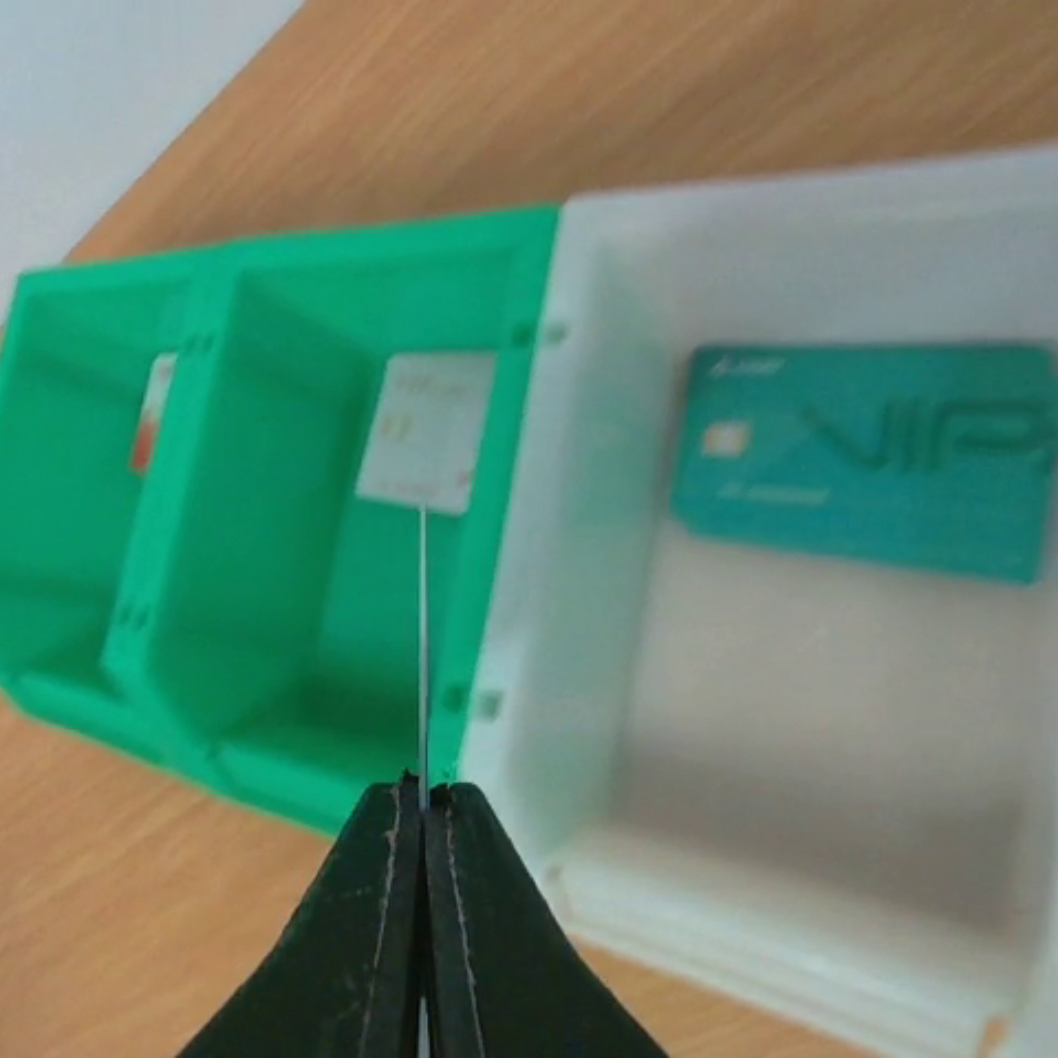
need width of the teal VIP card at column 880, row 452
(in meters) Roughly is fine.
0.06m
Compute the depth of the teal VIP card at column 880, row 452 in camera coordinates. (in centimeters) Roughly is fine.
It's roughly 22cm from the lens.
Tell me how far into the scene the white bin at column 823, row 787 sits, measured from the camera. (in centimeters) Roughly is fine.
Roughly 22cm from the viewpoint.
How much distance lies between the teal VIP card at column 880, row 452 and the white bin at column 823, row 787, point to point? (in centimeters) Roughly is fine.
The distance is about 9cm.
